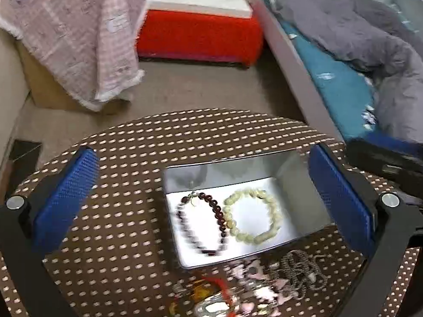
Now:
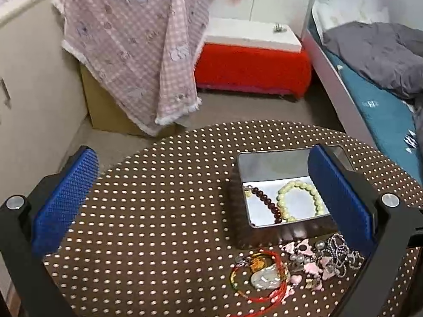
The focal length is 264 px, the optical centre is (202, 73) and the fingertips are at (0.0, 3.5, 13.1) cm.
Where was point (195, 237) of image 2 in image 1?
[127, 262]
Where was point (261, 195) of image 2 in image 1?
[211, 201]
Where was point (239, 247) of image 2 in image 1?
[178, 273]
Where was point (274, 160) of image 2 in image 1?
[224, 166]
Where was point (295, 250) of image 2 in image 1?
[244, 274]
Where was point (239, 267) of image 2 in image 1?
[178, 297]
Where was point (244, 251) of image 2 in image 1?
[184, 277]
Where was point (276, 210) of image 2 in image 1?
[224, 225]
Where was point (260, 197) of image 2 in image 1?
[210, 204]
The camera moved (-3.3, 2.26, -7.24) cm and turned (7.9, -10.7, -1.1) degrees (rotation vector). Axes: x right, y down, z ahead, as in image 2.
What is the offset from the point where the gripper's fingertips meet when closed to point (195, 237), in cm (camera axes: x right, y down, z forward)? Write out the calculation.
In image 1: (127, 262)
Lens distortion: too large to triangulate
Depth ≈ 24.9 cm
Right of the camera ≈ -0.8 cm
Down from the camera ≈ 18.1 cm
Offset = (right, down, depth) - fingertips = (-0.8, 18.1, 24.9) - (0.0, 3.5, 13.1) = (-0.8, 14.6, 11.8) cm
Between the fingers? no
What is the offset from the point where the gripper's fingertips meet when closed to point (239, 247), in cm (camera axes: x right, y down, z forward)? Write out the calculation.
In image 1: (178, 273)
Lens distortion: too large to triangulate
Depth ≈ 23.8 cm
Right of the camera ≈ 4.0 cm
Down from the camera ≈ 19.0 cm
Offset = (right, down, depth) - fingertips = (4.0, 19.0, 23.8) - (0.0, 3.5, 13.1) = (4.0, 15.5, 10.7) cm
Between the fingers? no
